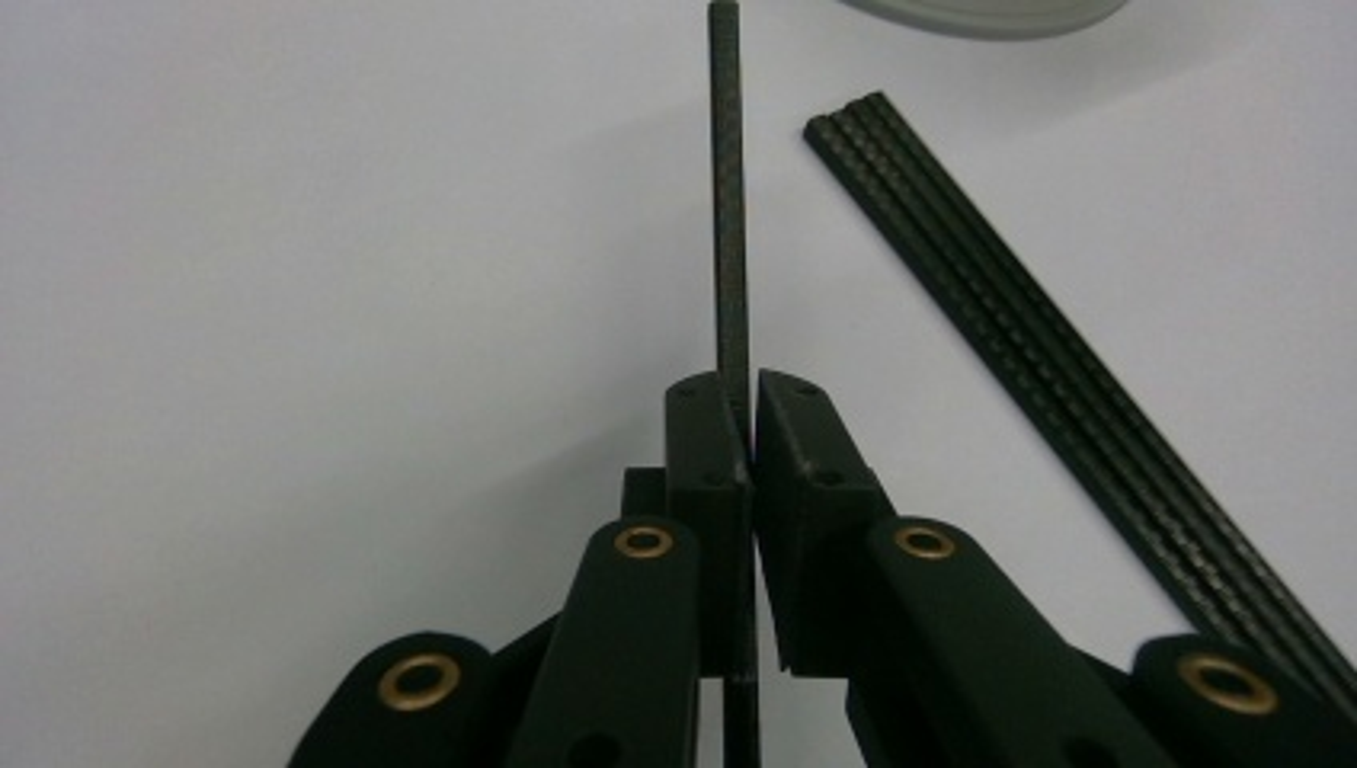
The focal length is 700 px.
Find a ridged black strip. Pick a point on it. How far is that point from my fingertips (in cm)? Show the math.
Where the fingertips would meet: pixel (741, 423), depth ≈ 11.2 cm
Ridged black strip: pixel (1227, 590), depth ≈ 13.9 cm
Forward = object depth − fingertip depth = 13.9 − 11.2 = 2.7 cm
Right of the fingertips ≈ 10.1 cm
Down from the fingertips ≈ 3.5 cm
Total distance = √(forward² + right² + down²) = √(2.7² + 10.1² + 3.5²) = 11.0 cm
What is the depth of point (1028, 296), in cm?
16.0
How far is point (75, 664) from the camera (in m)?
0.11
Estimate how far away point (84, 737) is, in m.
0.11
